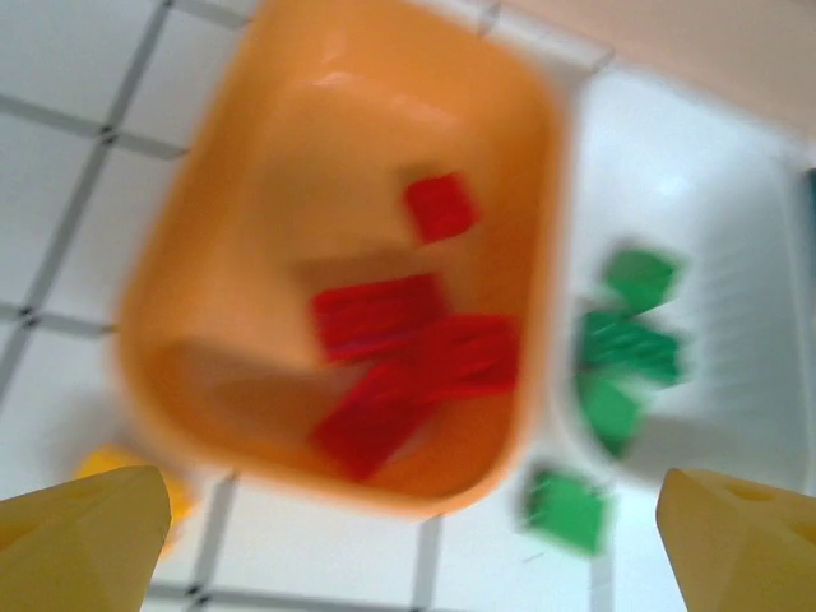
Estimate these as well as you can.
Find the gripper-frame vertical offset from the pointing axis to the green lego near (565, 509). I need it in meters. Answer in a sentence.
For the arm to point straight at the green lego near (565, 509), its up/down shift in the tool frame is 0.132 metres down.
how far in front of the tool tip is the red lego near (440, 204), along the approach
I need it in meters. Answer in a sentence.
Depth-wise, along the approach, the red lego near (440, 204) lies in front of the fingers by 0.206 metres.
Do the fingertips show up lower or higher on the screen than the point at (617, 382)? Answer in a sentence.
The fingertips are lower in the image.
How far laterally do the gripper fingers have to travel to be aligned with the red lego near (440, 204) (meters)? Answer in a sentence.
I need to move sideways to line up with the red lego near (440, 204), and the move is 0.017 metres right.
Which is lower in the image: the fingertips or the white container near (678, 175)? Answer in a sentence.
The fingertips are lower in the image.
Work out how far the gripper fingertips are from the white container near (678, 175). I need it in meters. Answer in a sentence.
The white container is located 0.348 metres from the end effector's fingertips.
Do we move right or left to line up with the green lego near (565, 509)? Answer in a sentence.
Aligning the TCP with the green lego near (565, 509) requires a shift to the right.
